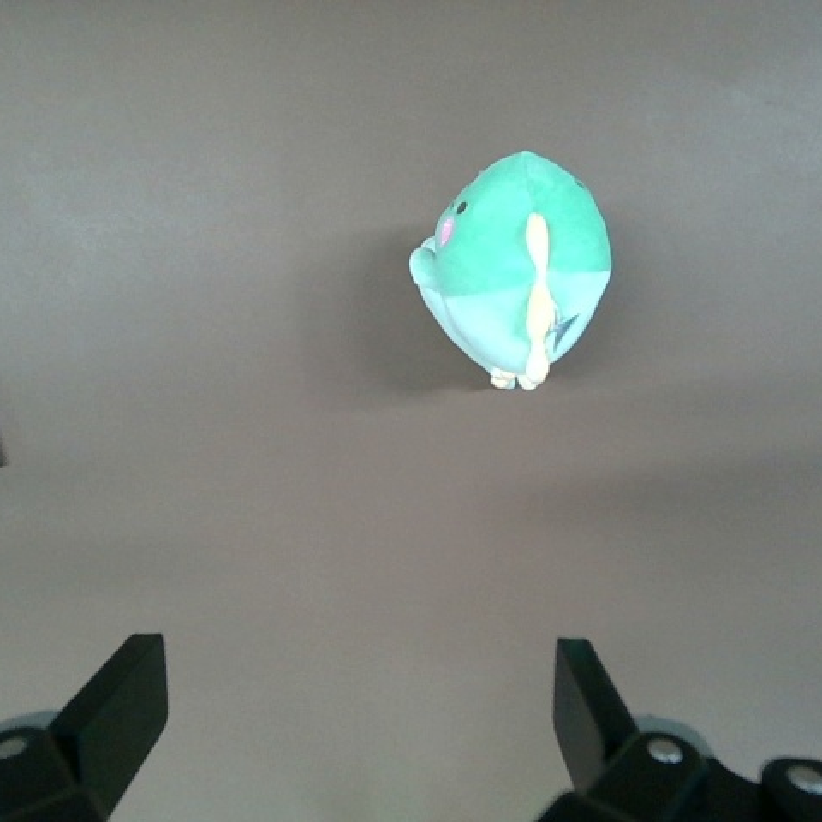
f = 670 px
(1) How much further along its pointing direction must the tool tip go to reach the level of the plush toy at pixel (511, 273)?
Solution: 8.5 inches
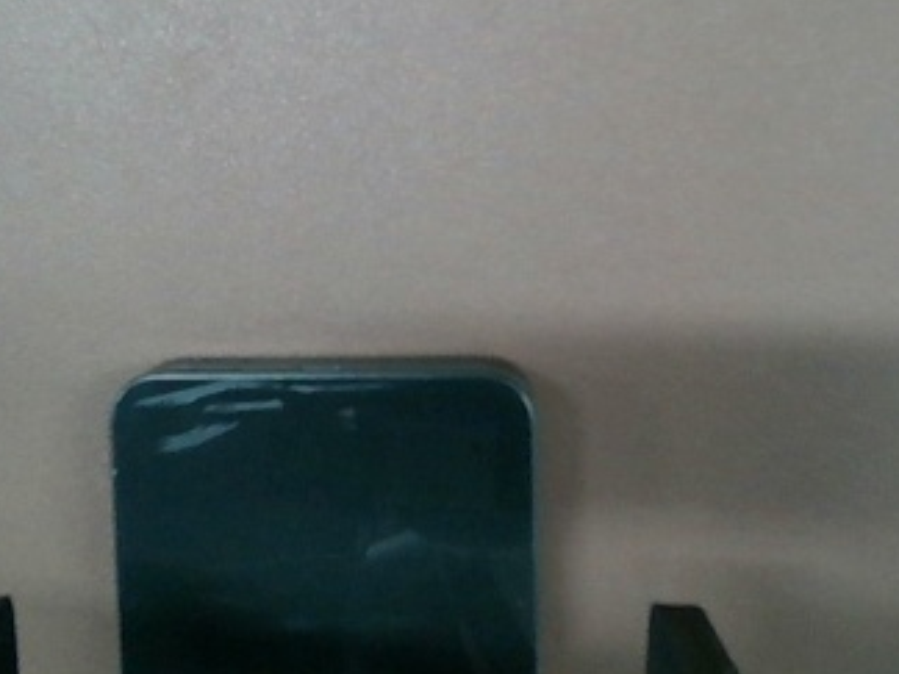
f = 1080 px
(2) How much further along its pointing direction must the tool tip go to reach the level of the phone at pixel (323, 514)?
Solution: 0.6 inches
